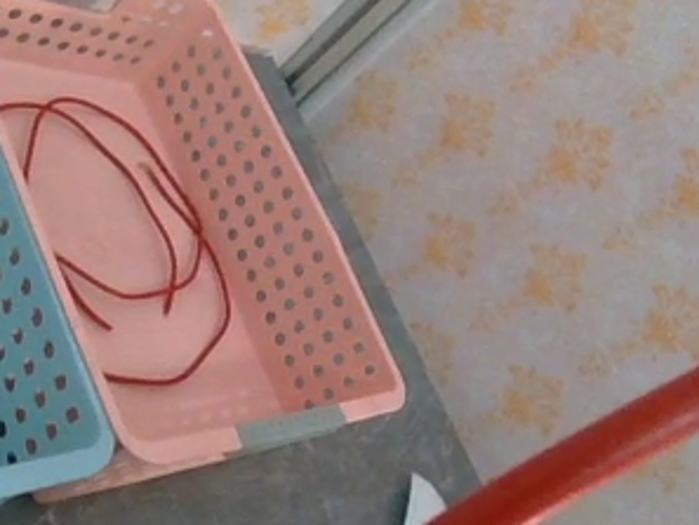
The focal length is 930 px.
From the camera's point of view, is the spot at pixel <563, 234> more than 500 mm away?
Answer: yes
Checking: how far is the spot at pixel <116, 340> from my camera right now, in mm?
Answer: 488
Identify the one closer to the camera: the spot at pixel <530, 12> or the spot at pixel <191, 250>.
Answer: spot at pixel <191, 250>
